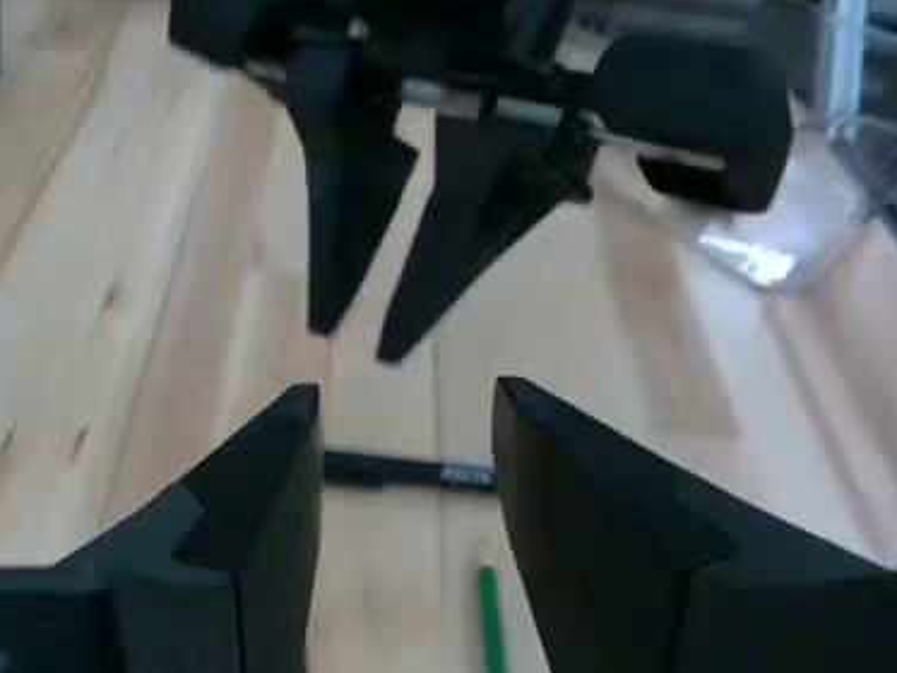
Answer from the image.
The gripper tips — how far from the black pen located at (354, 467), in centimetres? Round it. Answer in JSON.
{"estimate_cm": 19}
